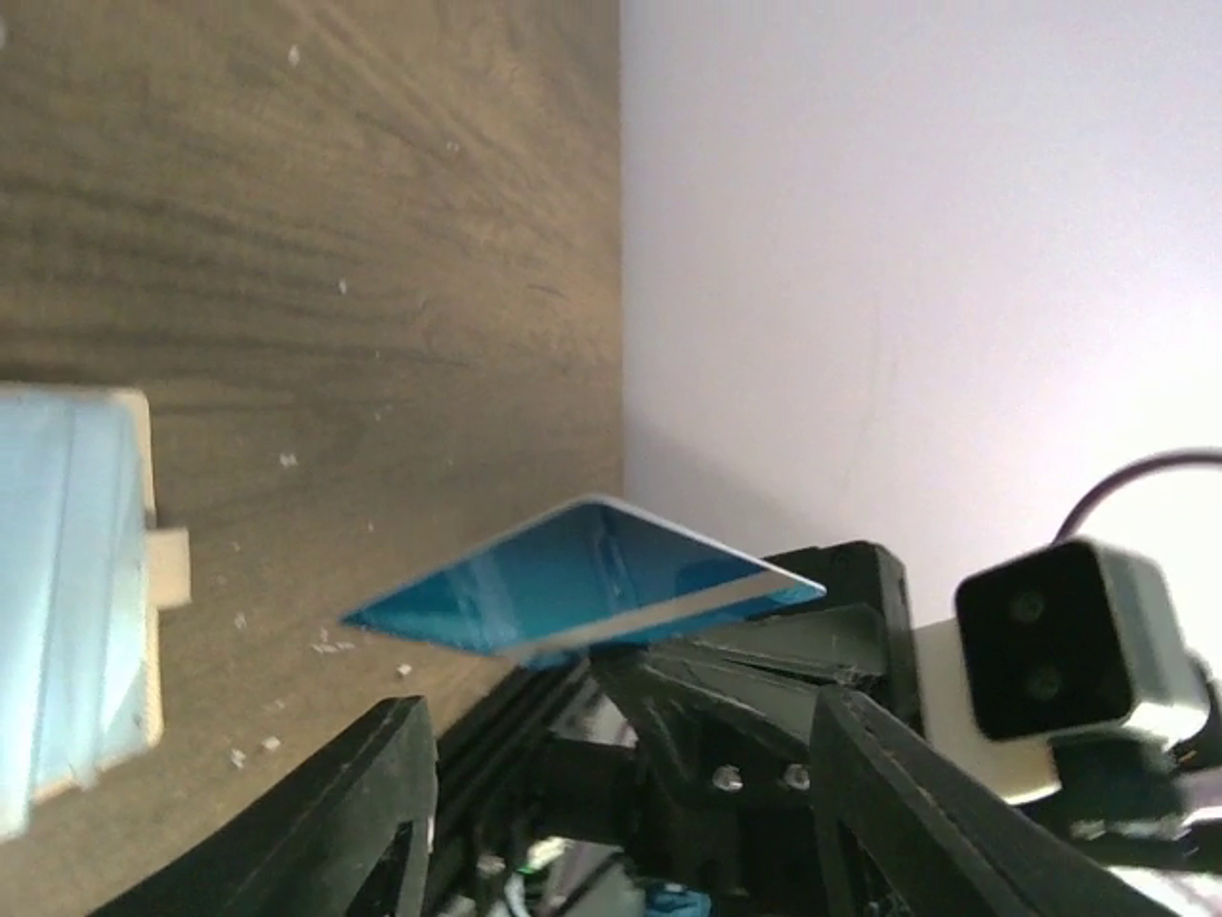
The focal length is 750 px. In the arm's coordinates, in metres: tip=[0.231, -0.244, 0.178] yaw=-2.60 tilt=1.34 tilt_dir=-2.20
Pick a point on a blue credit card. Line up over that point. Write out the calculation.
Blue credit card: at (596, 572)
Spot straight below the gripper: left of the picture
Error right in the picture ≈ 0.034 m
Error up in the picture ≈ 0.014 m
Picture right, in the arm's axes = (cos(yaw), sin(yaw)) = (cos(-2.60), sin(-2.60)) = (-0.857, -0.516)
Picture up, in the arm's axes = (-sin(yaw), cos(yaw)) = (0.516, -0.857)
Move = error right × picture right + error up × picture up = 0.034 × (-0.857, -0.516) + 0.014 × (0.516, -0.857) = (-0.022, -0.030) m
New position = tip + move = (0.231, -0.244) + (-0.022, -0.030) = (0.209, -0.274) m
Distance to move = √((-0.022)² + (-0.030)²) = 0.037 m
Lined up before moving (within 0.02 m)? 0.037 ≥ 0.02, so no
